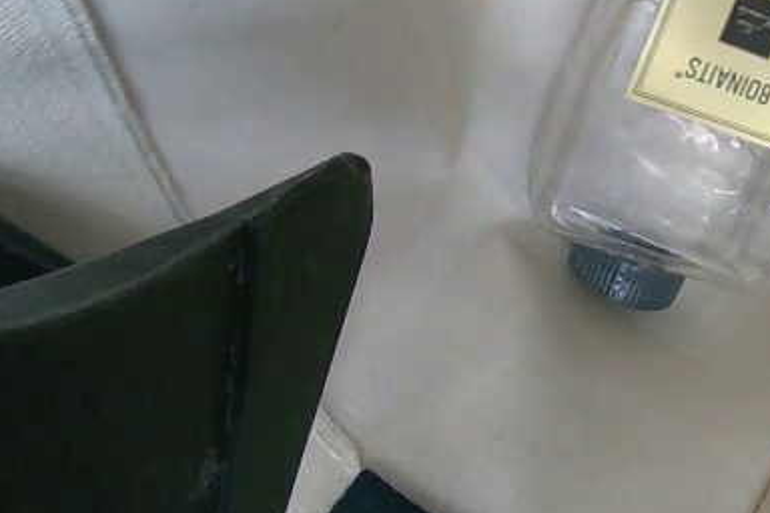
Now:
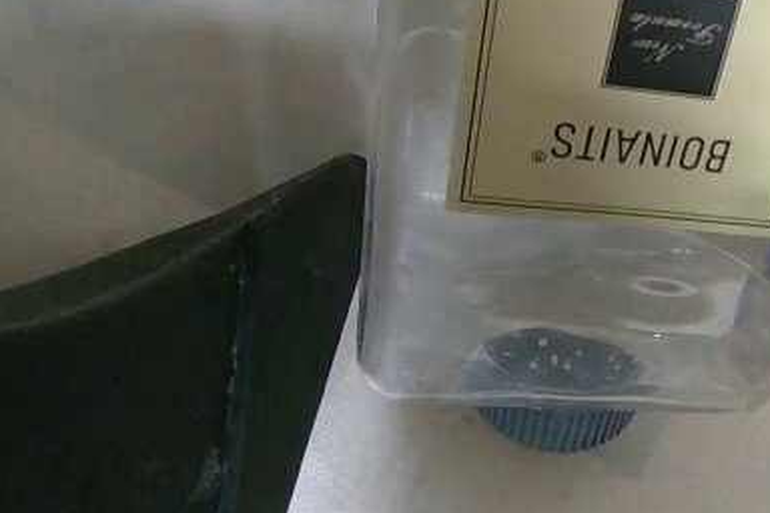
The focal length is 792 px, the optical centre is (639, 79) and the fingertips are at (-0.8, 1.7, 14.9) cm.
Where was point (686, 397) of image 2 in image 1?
[716, 265]
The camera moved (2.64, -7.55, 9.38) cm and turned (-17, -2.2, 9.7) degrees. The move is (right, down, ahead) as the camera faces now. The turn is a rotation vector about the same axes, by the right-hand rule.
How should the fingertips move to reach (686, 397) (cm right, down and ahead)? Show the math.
Same point in image 1: (716, 265)
Lens distortion: small
Without the rotation = (716, 265) rotated by (17, 2.2, -9.7) degrees = (755, 10)
Disparity in y = 10 − 397 = -387 px
Pixels from centre = 10 − 79 = -69 px
Depth = (focal length × move down − pixels from centre × move ahead) / disparity = (792 × (-7.55) − (-69) × 9.38) / (-387) = (-5979.6 − (-647.22)) / (-387) = -5332.38 / (-387) = 13.8 cm
Right of the camera = (x − centre x) × depth / focal length = (686 − 639) × 13.8 / 792 = 0.8 cm
Down from the camera = (y − centre y) × depth / focal length = (397 − 79) × 13.8 / 792 = 5.5 cm
From the fingertips = (right, down, depth) − fingertips = (0.8, 5.5, 13.8) − (-0.8, 1.7, 14.9) = (1.6, 3.8, -1.1) cm
Between the fingers? maybe
